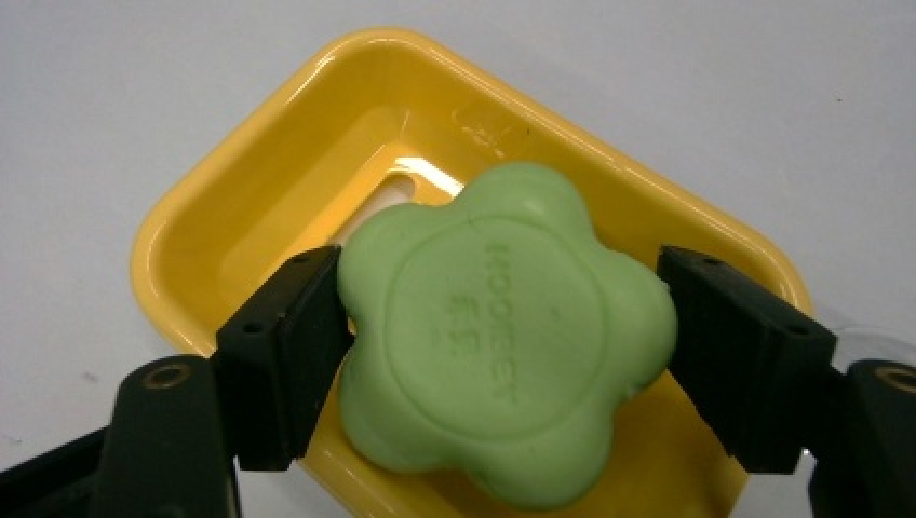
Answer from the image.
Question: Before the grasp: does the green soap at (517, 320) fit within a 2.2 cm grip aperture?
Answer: No.

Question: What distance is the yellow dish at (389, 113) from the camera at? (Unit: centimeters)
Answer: 13.5

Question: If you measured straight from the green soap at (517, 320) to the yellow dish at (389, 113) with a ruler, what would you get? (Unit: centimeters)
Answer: 8.0

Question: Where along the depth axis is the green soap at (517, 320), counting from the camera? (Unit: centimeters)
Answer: 8.2

